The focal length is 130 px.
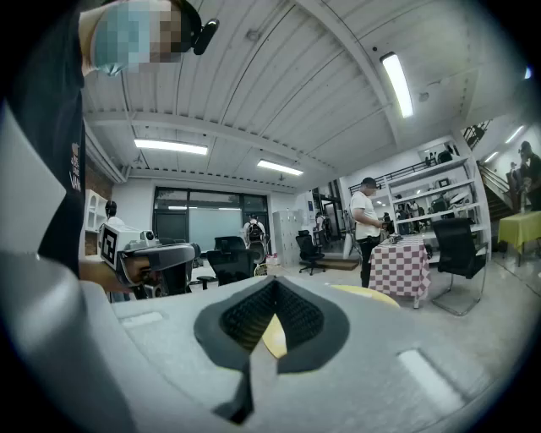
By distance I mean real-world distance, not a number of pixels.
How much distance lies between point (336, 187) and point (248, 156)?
6134 millimetres

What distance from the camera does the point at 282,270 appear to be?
352.9 cm

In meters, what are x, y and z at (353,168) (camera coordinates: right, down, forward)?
(2.271, -1.278, 3.208)

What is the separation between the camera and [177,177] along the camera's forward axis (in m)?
2.94

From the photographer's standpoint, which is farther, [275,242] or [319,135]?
[275,242]

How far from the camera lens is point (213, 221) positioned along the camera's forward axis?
11.910ft

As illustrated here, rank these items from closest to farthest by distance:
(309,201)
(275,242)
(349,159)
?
(349,159), (275,242), (309,201)

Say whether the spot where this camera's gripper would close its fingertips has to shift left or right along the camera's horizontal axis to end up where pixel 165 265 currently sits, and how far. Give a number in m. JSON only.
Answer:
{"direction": "left", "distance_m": 0.152}

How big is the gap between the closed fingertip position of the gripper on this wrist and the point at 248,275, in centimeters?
134.9

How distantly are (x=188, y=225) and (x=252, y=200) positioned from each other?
7.259 feet

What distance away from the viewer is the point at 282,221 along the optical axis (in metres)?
4.11

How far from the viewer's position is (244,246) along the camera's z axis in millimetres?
1299

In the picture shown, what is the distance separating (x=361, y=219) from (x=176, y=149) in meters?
2.88

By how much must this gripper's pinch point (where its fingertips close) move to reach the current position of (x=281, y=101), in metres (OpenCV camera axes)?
(0.118, -1.642, 1.377)

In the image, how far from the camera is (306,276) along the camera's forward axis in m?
2.84

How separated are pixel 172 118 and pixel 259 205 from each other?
3.56 m

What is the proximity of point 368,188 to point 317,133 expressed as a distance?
1.42 metres

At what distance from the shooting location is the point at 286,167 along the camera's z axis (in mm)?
2691

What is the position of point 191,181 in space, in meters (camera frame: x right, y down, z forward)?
(-2.296, -0.894, 3.152)

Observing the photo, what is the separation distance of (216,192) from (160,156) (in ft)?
6.45

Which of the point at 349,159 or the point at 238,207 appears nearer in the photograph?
the point at 349,159

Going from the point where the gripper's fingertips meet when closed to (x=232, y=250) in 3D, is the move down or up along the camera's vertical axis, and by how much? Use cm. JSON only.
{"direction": "down", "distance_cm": 31.8}

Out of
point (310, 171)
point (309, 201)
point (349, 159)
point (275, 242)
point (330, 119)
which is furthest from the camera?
point (309, 201)

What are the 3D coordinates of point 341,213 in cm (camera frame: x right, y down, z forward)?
(386.9, 0.2, 691.4)

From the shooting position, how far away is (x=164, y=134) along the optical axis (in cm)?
161.1

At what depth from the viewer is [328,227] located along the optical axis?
4.92 meters

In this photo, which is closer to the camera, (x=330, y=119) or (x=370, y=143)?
(x=330, y=119)
